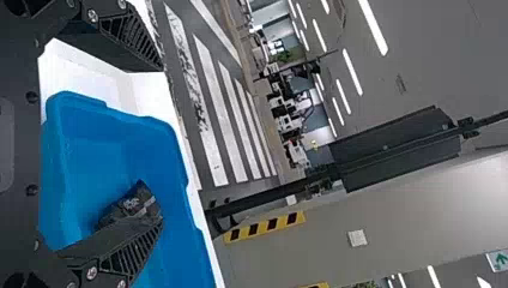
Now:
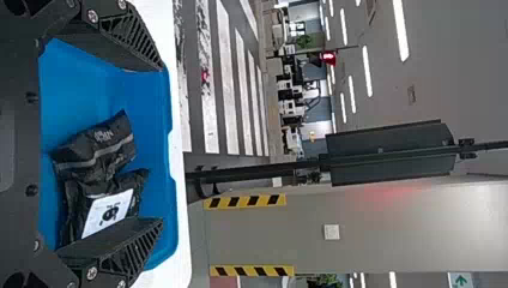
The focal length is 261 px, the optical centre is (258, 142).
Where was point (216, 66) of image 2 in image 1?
[208, 101]
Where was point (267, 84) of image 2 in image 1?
[260, 106]
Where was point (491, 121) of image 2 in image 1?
[484, 94]
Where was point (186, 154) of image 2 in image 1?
[197, 192]
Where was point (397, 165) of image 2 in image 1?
[404, 158]
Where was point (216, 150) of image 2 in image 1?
[225, 182]
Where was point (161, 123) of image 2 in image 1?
[178, 179]
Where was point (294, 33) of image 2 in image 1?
[273, 51]
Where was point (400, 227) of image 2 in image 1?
[425, 218]
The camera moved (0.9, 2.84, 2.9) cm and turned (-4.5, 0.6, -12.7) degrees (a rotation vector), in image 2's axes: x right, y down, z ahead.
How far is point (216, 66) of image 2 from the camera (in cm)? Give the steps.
Same point in image 1: (208, 101)
Lens distortion: small
With the camera's turn undone = (208, 101) rotated by (4.5, -0.6, 12.7) degrees = (217, 69)
Parallax in y = 69 - 66 = 3 px, too small to triangulate
Estimated depth ≈ 331.4 cm
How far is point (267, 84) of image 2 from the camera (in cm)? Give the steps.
Same point in image 1: (260, 106)
Lens distortion: small
With the camera's turn undone = (260, 106) rotated by (4.5, -0.6, 12.7) degrees = (268, 86)
Parallax in y = 86 - 84 = 2 px, too small to triangulate
Estimated depth ≈ 731.9 cm
